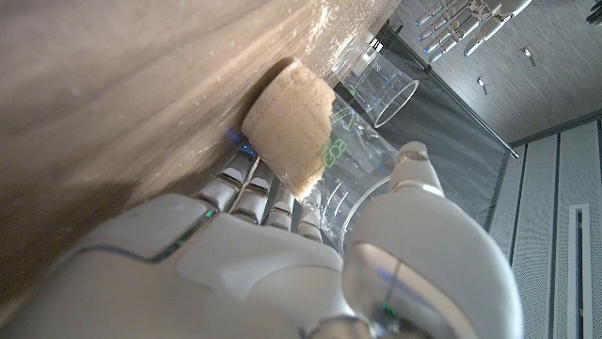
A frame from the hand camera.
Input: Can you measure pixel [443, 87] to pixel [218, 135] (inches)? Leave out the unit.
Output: 48.0
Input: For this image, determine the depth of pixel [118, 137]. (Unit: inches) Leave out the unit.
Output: 2.4
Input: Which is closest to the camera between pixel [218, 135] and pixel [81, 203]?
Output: pixel [81, 203]
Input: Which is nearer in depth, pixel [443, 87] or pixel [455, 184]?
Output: pixel [455, 184]
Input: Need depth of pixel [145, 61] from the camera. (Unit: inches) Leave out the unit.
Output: 2.0
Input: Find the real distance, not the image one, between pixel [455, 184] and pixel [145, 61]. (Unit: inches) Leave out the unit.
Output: 42.4
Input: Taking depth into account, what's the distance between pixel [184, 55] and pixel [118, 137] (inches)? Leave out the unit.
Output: 1.2
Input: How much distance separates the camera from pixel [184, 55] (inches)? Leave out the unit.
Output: 2.4
